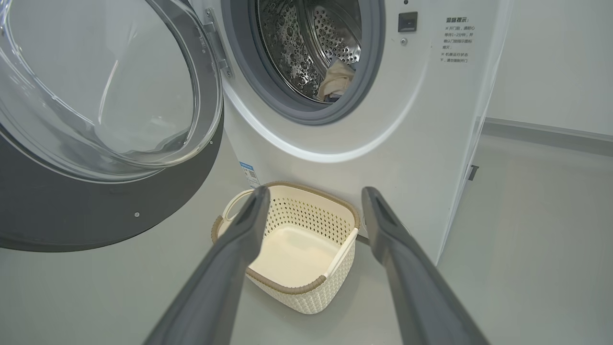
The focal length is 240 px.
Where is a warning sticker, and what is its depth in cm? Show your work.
Pixel: (456, 43)
Endpoints: (440, 39), (474, 41)
Span in the image = √((474 - 440)² + (41 - 39)²) = 34 px
Actual span ≈ 3.5 cm
Depth = focal length × actual span / span in the image = 240 × 3.5 / 34 = 24.7 cm
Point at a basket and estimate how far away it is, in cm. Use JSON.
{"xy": [299, 270], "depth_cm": 54.9}
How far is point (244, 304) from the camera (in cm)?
51.9
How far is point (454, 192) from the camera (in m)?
0.37
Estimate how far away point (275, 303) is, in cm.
51.3
